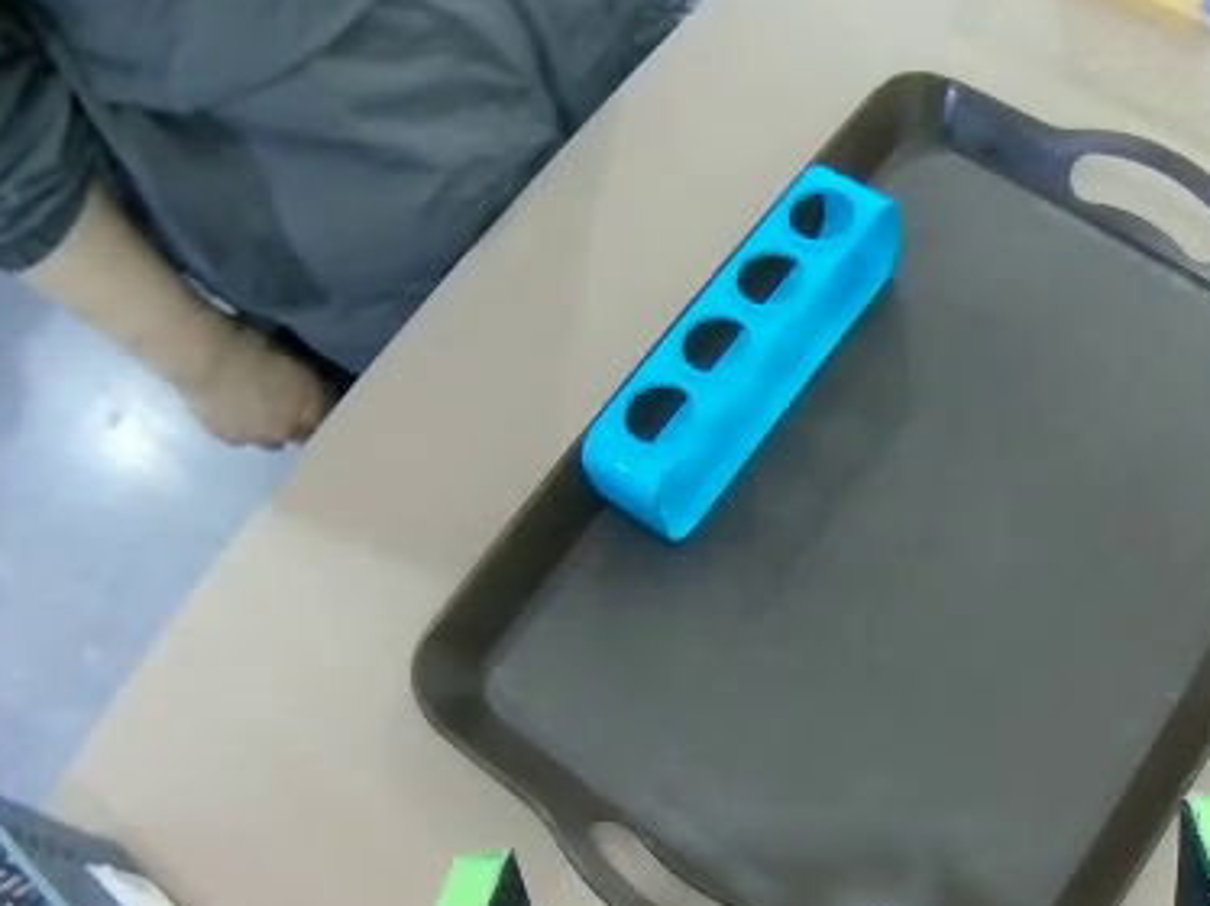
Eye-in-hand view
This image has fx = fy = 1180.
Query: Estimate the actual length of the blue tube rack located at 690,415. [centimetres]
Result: 17.2 centimetres
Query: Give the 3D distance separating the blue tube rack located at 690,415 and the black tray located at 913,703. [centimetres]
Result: 14.6 centimetres
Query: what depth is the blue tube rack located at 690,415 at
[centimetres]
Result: 46.0 centimetres
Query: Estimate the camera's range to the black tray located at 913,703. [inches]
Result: 18.4 inches
